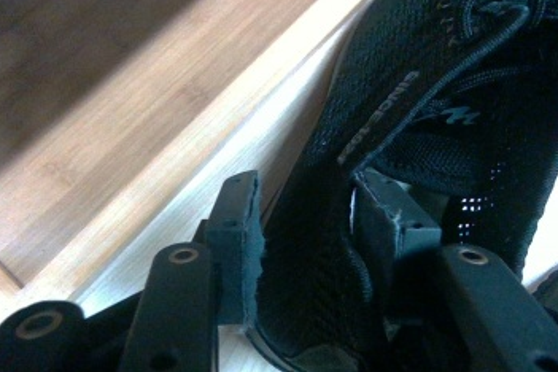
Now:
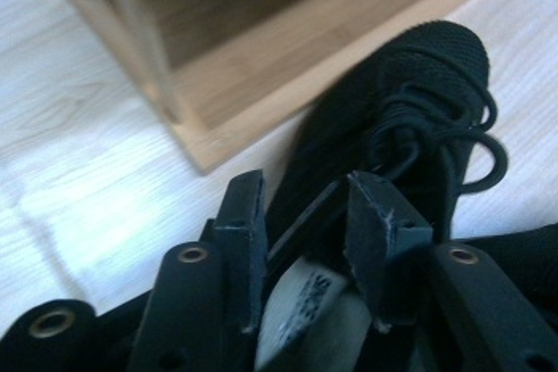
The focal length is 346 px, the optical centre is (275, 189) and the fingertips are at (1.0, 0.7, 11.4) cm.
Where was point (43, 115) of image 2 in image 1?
out of view
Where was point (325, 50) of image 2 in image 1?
[172, 123]
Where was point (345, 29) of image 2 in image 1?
[198, 85]
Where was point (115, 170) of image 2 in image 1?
out of view
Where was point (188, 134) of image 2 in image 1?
out of view
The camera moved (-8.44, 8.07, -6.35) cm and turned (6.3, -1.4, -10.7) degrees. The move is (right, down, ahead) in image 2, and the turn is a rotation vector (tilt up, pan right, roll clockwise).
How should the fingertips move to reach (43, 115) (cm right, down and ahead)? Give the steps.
Match in image 1: out of view, so can't triangulate
Estimated depth ≈ 23.2 cm
Right of the camera = (x − centre x) × depth / focal length = (43 − 275) × 23.2 / 346 = -15.6 cm
Down from the camera = (y − centre y) × depth / focal length = (115 − 189) × 23.2 / 346 = -5.0 cm
From the fingertips = (right, down, depth) − fingertips = (-15.6, -5.0, 23.2) − (1.0, 0.7, 11.4) = (-16.6, -5.7, 11.8) cm
Is that point where the fingertips would close? no
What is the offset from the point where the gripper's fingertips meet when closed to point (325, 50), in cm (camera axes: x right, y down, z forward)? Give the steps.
Match in image 1: (172, 123)
Lens distortion: small
With the camera's turn undone = (172, 123) rotated by (-6.3, 1.4, 10.7) degrees = (193, 145)
Disparity in x = 193 − 325 = -132 px
Pixels from centre = 193 − 275 = -82 px
Depth = (focal length × move right − pixels from centre × move ahead) / disparity = (346 × (-8.44) − (-82) × (-6.35)) / (-132) = (-2920.24 − 520.7) / (-132) = -3440.94 / (-132) = 26.1 cm
Right of the camera = (x − centre x) × depth / focal length = (325 − 275) × 26.1 / 346 = 3.8 cm
Down from the camera = (y − centre y) × depth / focal length = (50 − 189) × 26.1 / 346 = -10.5 cm
From the fingertips = (right, down, depth) − fingertips = (3.8, -10.5, 26.1) − (1.0, 0.7, 11.4) = (2.8, -11.2, 14.7) cm
Is that point where the fingertips would close? no
